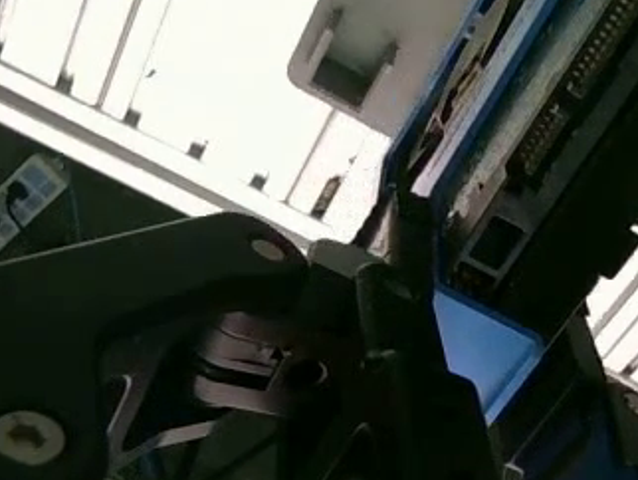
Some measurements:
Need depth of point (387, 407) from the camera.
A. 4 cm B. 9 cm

B

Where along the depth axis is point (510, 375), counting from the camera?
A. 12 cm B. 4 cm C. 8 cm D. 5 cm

A

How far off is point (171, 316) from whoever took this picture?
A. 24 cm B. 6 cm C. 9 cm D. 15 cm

C

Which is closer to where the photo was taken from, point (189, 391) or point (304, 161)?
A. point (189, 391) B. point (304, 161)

A

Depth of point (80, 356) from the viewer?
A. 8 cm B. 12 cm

A

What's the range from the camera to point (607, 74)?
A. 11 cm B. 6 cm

A

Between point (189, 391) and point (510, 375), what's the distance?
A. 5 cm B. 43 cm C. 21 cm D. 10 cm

A

